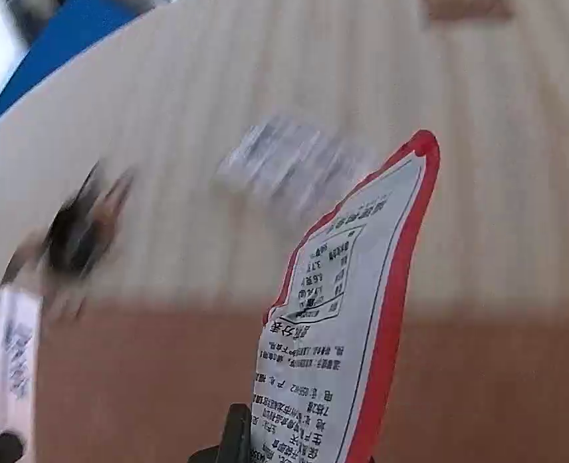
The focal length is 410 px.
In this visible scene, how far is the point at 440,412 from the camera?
211 millimetres

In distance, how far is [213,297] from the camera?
1.018 ft

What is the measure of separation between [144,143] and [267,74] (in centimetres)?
14.8

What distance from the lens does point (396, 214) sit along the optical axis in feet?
0.27

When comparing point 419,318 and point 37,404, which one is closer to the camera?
point 419,318

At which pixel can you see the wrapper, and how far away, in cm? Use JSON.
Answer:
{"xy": [336, 352], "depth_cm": 7.8}

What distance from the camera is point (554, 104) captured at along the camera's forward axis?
0.24 metres

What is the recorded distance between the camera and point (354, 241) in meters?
0.09

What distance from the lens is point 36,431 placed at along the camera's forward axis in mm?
365

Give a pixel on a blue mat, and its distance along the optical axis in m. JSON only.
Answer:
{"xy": [64, 40], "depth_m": 0.866}

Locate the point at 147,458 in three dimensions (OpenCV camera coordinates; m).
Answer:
(-0.112, 0.179, 0.287)

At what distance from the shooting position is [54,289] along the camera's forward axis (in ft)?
1.36

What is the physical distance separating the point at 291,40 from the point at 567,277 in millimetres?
316

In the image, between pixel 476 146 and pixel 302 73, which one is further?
pixel 302 73

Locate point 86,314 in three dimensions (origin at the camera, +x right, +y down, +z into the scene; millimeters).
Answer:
(-197, 76, 374)

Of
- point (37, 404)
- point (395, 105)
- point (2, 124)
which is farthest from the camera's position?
point (2, 124)

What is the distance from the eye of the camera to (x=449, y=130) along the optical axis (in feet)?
0.90

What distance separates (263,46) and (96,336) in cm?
32.8

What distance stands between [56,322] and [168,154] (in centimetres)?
21.6
